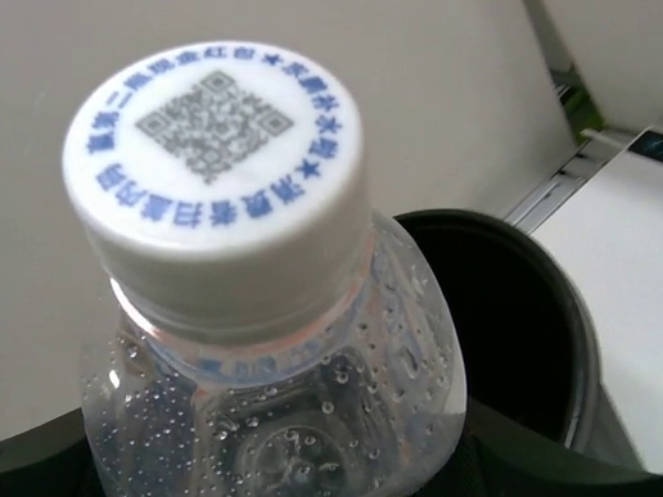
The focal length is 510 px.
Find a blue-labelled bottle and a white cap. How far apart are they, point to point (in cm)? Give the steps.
Blue-labelled bottle: pixel (274, 373), depth ≈ 7.3 cm
White cap: pixel (211, 161), depth ≈ 6.1 cm
Offset across the image ≈ 2.8 cm
Depth offset = 7.3 − 6.1 = 1.2 cm
Straight-line distance = √(offset across the image² + depth offset²) = √(2.8² + 1.2²) = 3.0 cm
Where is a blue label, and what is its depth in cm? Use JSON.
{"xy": [174, 122], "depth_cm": 6.4}
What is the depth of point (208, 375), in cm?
7.4
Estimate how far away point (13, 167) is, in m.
0.45
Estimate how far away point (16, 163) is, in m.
0.45
